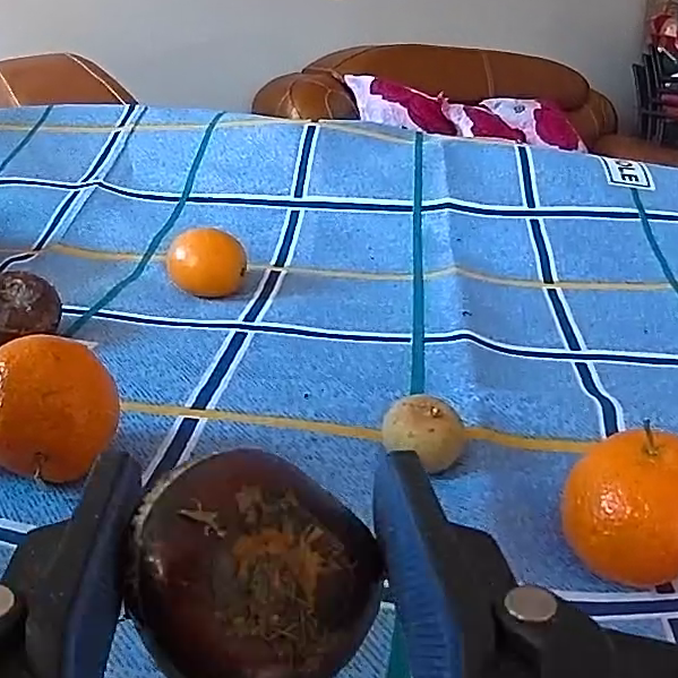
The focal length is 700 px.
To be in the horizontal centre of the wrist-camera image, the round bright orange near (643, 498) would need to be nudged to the left.
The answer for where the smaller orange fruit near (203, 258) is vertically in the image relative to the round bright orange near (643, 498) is up.
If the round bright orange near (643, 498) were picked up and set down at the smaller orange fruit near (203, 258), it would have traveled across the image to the left.
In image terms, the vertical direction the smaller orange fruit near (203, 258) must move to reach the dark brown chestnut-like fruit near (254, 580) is down.
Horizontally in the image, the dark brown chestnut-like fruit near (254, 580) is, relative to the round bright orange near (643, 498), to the left.
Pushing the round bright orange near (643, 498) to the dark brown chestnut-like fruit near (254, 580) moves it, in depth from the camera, closer
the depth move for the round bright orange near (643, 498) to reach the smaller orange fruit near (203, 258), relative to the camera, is farther
